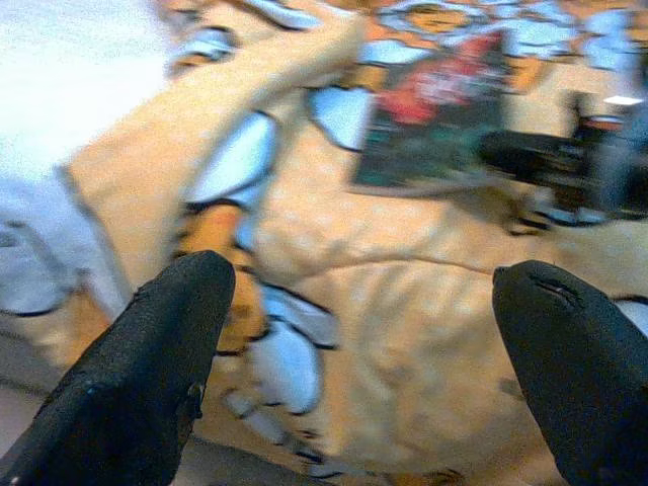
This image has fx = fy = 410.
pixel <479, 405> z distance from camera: 341 mm.
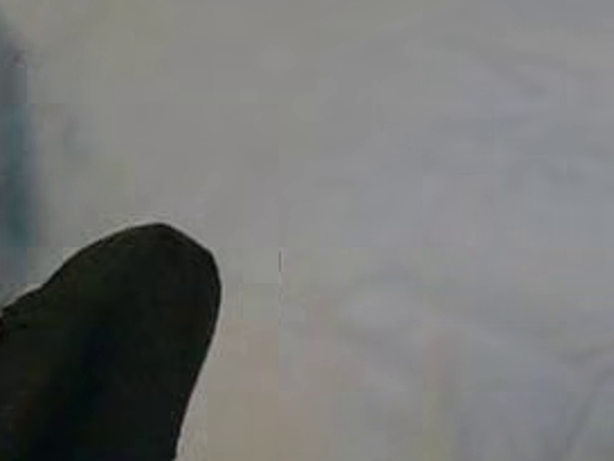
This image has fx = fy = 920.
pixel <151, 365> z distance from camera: 87 mm.
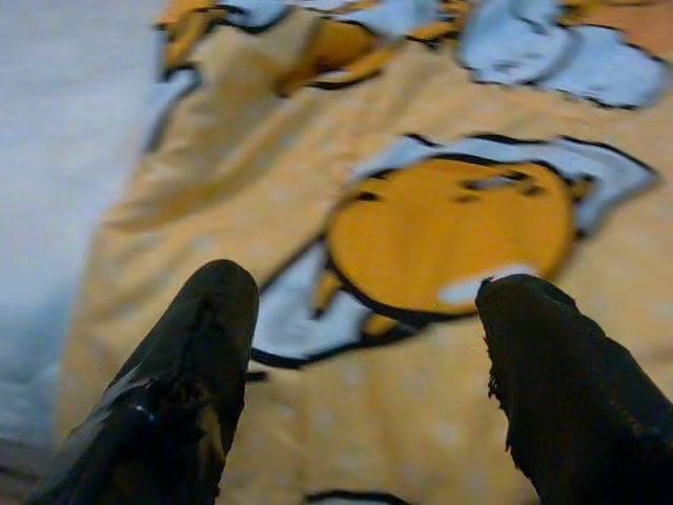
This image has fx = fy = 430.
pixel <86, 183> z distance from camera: 330 mm.
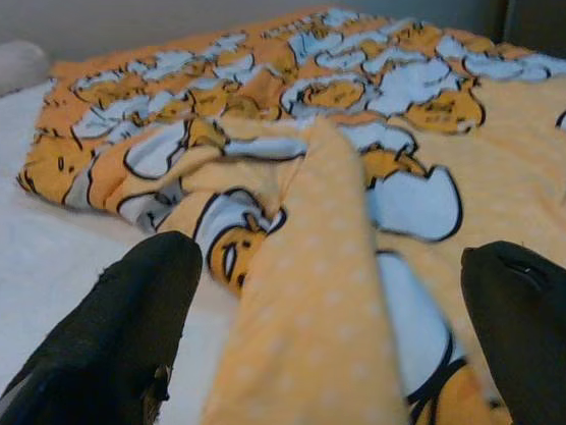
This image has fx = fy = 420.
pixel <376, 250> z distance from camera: 325 mm.
